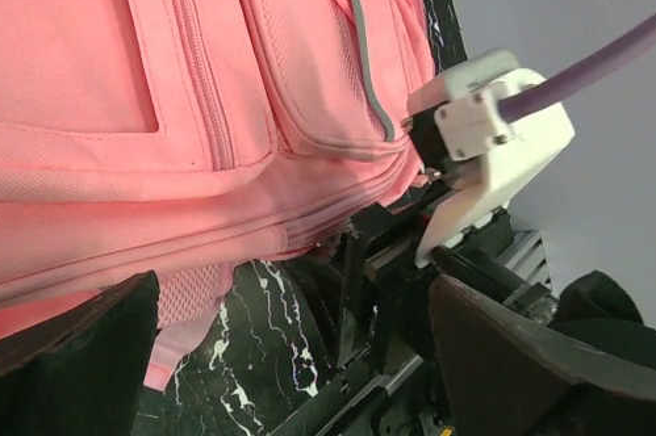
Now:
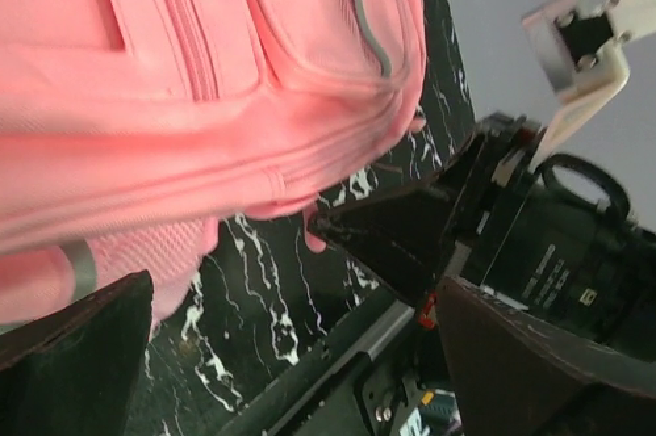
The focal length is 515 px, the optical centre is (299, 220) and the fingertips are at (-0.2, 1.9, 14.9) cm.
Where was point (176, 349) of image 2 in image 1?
[204, 379]
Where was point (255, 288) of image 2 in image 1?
[278, 323]
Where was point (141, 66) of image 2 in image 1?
[171, 143]
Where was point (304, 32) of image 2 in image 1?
[313, 106]
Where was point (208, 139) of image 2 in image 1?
[226, 200]
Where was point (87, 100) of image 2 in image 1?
[127, 174]
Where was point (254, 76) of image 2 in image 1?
[267, 147]
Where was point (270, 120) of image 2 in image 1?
[282, 181]
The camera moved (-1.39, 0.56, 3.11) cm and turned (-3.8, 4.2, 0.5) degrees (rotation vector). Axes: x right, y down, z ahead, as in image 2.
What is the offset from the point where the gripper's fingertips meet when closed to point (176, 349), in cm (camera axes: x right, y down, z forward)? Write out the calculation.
Same point in image 1: (204, 379)
Lens distortion: small
Without the rotation = (204, 379) rotated by (3.8, -4.2, -0.5) degrees = (168, 345)
Disparity in x = 168 - 176 = -8 px, too small to triangulate
Estimated depth ≈ 30.5 cm
Right of the camera = (x - centre x) · depth / focal length = (176 - 299) · 30.5 / 515 = -7.3 cm
Down from the camera = (y - centre y) · depth / focal length = (349 - 220) · 30.5 / 515 = 7.6 cm
From the fingertips = (right, down, depth) - fingertips = (-7.3, 7.6, 30.5) - (-0.2, 1.9, 14.9) = (-7.1, 5.7, 15.6) cm
Would closing now pinch that exact spot? no
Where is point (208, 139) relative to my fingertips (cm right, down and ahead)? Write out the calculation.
Same point in image 1: (226, 200)
Lens distortion: small
Without the rotation = (226, 200) rotated by (3.8, -4.2, -0.5) degrees = (186, 166)
Disparity in y = 166 - 139 = 27 px
Pixels from centre = 166 - 220 = -54 px
Depth = (focal length · move down - pixels from centre · move ahead) / disparity = (515 · 0.56 - (-54) · 3.11) / 27 = (288.4 - (-167.94)) / 27 = 456.34 / 27 = 16.9 cm
Right of the camera = (x - centre x) · depth / focal length = (208 - 299) · 16.9 / 515 = -3.0 cm
Down from the camera = (y - centre y) · depth / focal length = (139 - 220) · 16.9 / 515 = -2.7 cm
From the fingertips = (right, down, depth) - fingertips = (-3.0, -2.7, 16.9) - (-0.2, 1.9, 14.9) = (-2.8, -4.6, 2.0) cm
Would closing now pinch that exact spot? no
